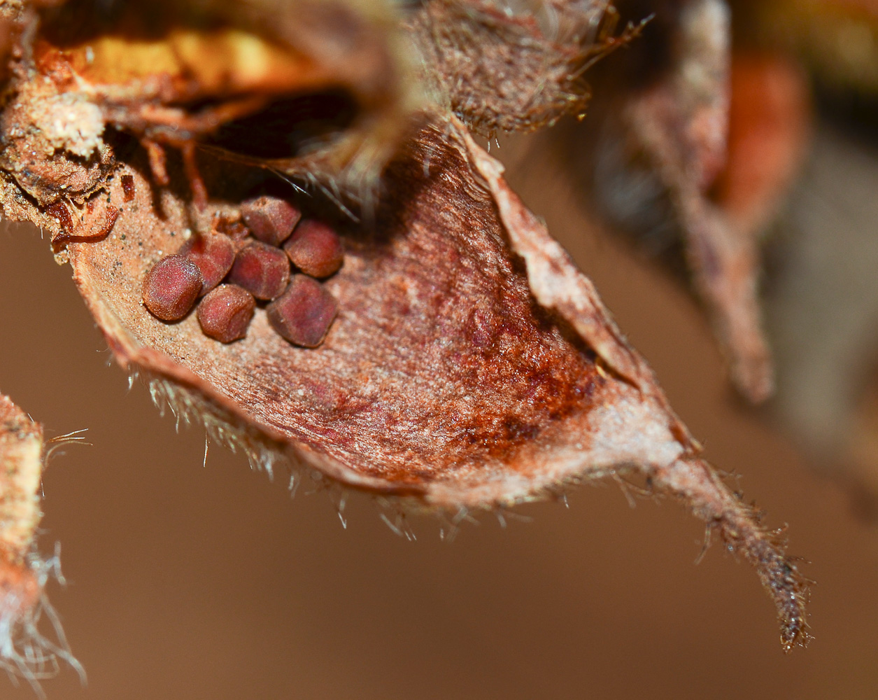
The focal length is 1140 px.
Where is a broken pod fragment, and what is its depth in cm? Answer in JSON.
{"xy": [430, 358], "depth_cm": 2.0}
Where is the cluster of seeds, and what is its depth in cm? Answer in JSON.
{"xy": [252, 274], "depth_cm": 2.0}
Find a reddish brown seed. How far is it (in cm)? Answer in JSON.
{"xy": [303, 312], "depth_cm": 2.0}
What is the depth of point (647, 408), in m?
0.02
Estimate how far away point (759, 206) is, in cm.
2.5
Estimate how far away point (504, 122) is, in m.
0.02
